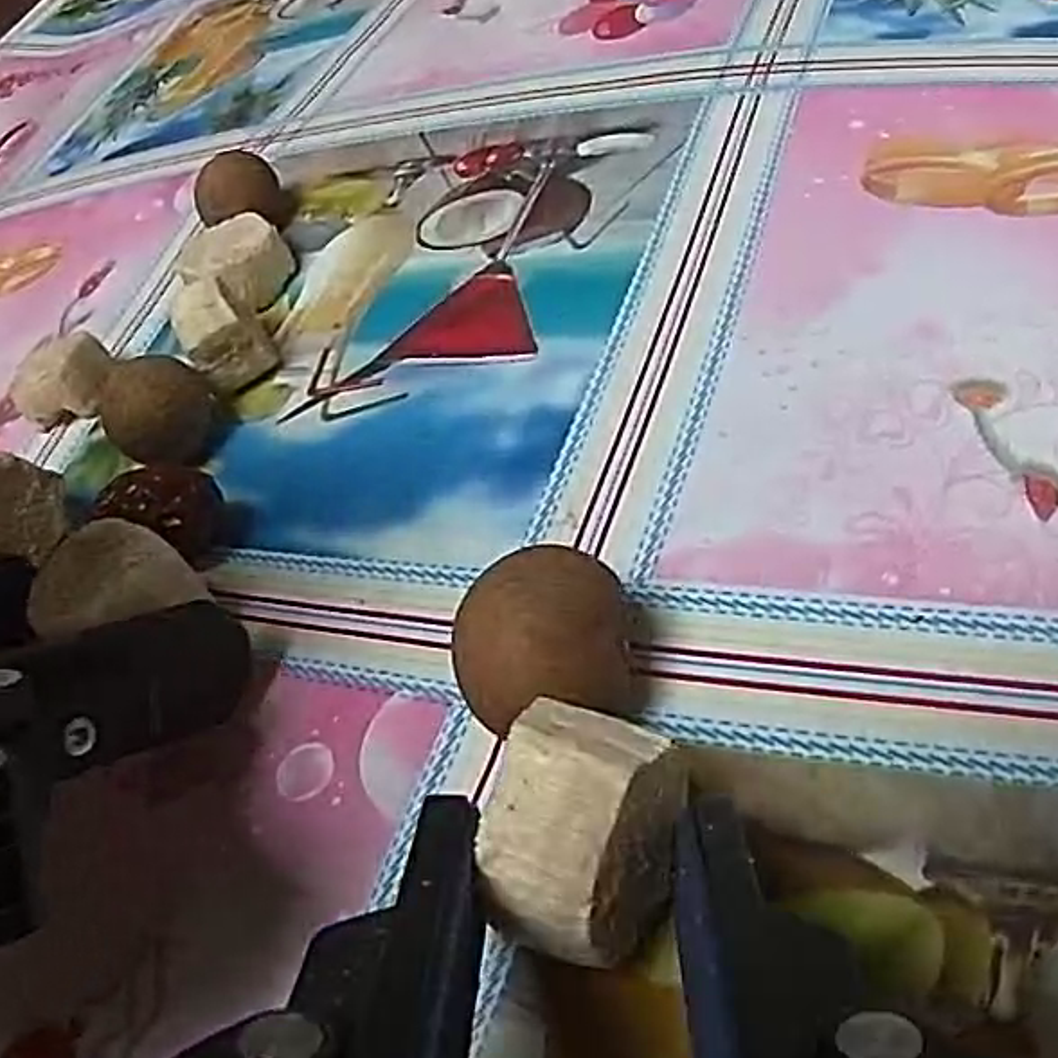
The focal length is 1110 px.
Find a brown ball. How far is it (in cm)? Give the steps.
Location: (546, 619)
Endpoints: (451, 649), (628, 624)
Span in pixels = √((628 − 451)² + (649 − 624)²) = 179 px
Real span ≈ 2.2 cm
Distance from the camera = focal length × real span / span in pixels = 1110 × 2.2 / 179 = 13.6 cm
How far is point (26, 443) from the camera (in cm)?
24.2
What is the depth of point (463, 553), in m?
0.172
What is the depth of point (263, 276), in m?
0.234
